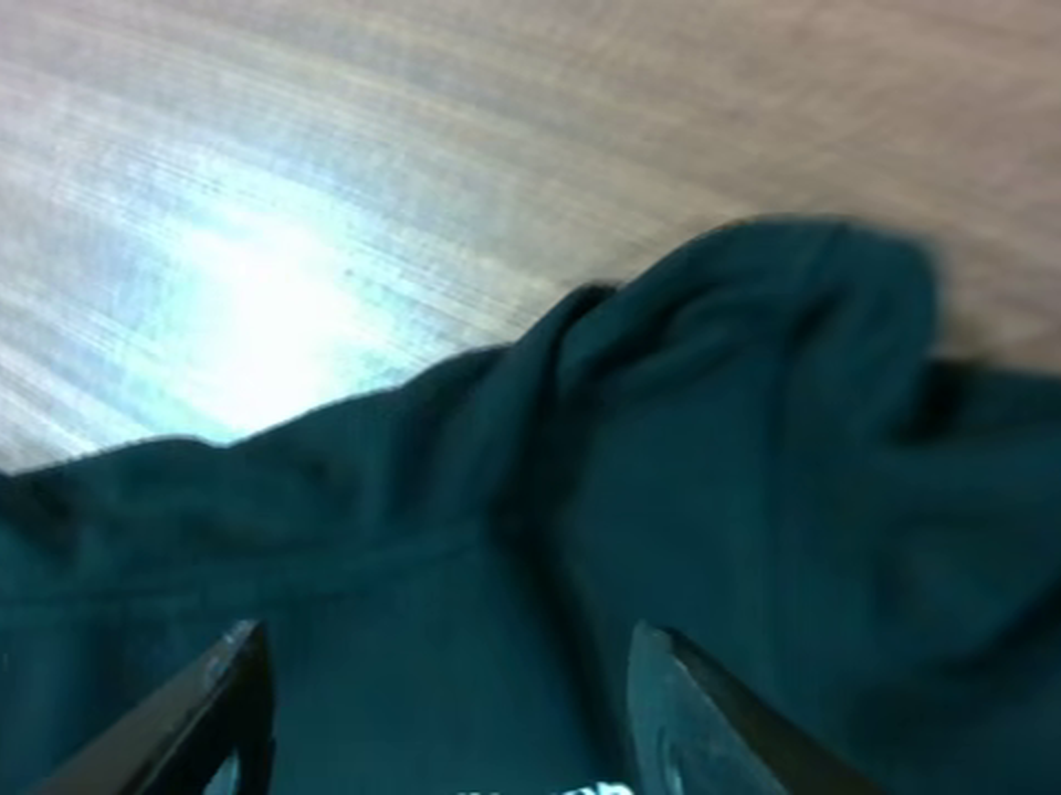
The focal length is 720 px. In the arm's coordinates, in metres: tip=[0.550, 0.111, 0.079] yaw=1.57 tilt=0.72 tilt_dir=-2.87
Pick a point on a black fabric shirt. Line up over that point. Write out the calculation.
Black fabric shirt: at (712, 467)
Where the gripper would land: (550, 626)
Gap right in the image ≈ 0.041 m
Gap up in the image ≈ 0.038 m
Image right, in the arm's axes = (cos(yaw), sin(yaw)) = (cos(1.57), sin(1.57)) = (0.001, 1.000)
Image up, in the arm's axes = (-sin(yaw), cos(yaw)) = (-1.000, 0.001)
Move = gap right × image right + gap up × image up = 0.041 × (0.001, 1.000) + 0.038 × (-1.000, 0.001) = (-0.038, 0.041) m
New position = tip + move = (0.550, 0.111) + (-0.038, 0.041) = (0.512, 0.152) m
Distance to move = √((-0.038)² + 0.041²) = 0.056 m
Lined up to begin with (within 0.02 m)? 0.056 ≥ 0.02, so no
